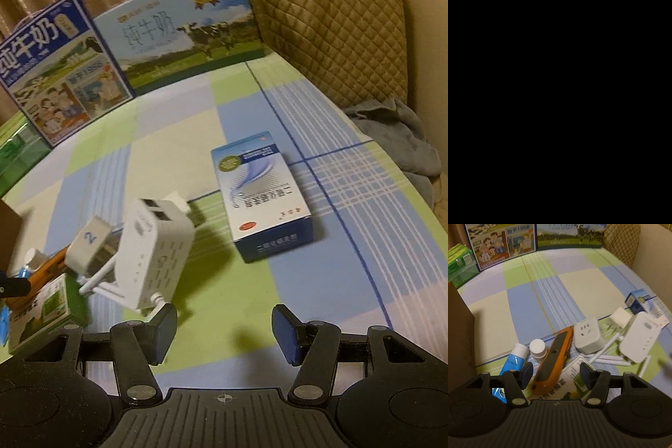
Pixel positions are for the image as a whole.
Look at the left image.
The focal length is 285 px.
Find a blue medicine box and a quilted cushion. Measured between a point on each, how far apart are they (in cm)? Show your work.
Blue medicine box: pixel (263, 203), depth ≈ 23.1 cm
Quilted cushion: pixel (332, 36), depth ≈ 50.5 cm
Difference in the image plane ≈ 49.5 cm
Depth difference = 50.5 − 23.1 = 27.4 cm
Total distance = √(difference in the image plane² + depth difference²) = √(49.5² + 27.4²) = 56.6 cm
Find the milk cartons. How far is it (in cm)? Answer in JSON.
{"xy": [57, 73], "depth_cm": 41.1}
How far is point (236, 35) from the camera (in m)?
0.421
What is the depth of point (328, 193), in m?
0.265
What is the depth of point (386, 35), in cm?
48.6
